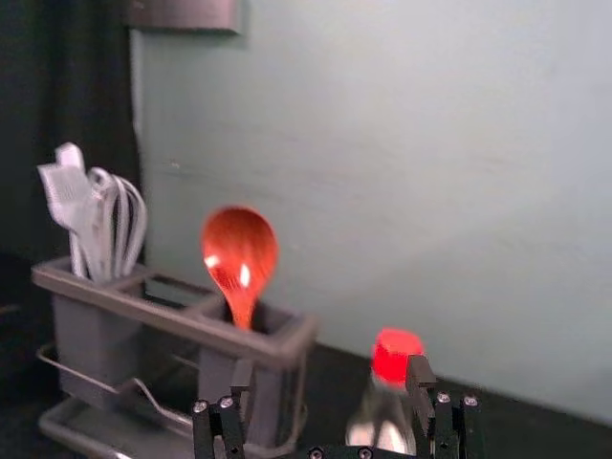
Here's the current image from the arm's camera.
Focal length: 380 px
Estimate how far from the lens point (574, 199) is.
roughly 663mm
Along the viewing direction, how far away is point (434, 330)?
roughly 794mm
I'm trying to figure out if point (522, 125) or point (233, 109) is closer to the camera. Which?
point (522, 125)
